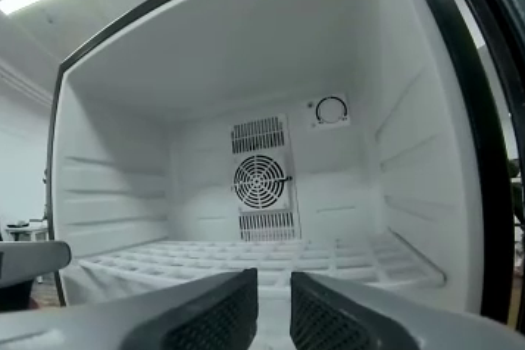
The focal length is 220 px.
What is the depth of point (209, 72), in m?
0.267
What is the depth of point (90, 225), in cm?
22.9
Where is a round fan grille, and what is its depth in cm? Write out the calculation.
Location: (259, 175)
Endpoints: (247, 205), (270, 159)
Apparent size = sqrt((270 - 247)**2 + (205 - 159)**2) = 51 px
True size ~ 8.0 cm
Depth = focal length * true size / apparent size = 220 * 8.0 / 51 = 34.5 cm
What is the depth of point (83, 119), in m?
0.236
